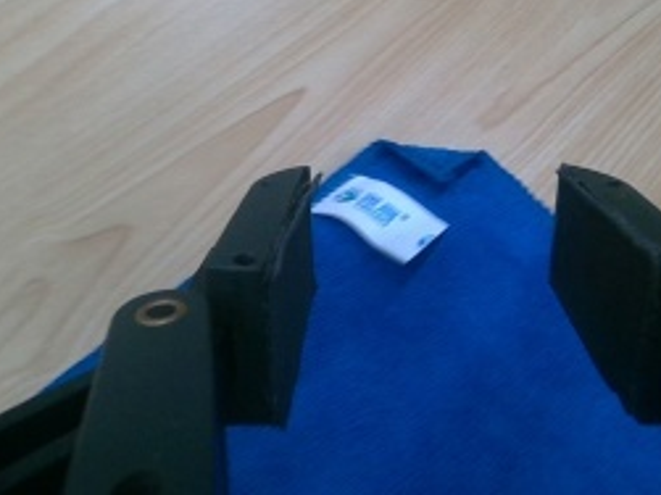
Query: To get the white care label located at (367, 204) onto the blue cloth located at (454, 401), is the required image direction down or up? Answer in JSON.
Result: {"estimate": "down"}
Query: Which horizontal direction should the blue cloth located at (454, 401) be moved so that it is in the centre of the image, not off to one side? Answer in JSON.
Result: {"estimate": "left"}
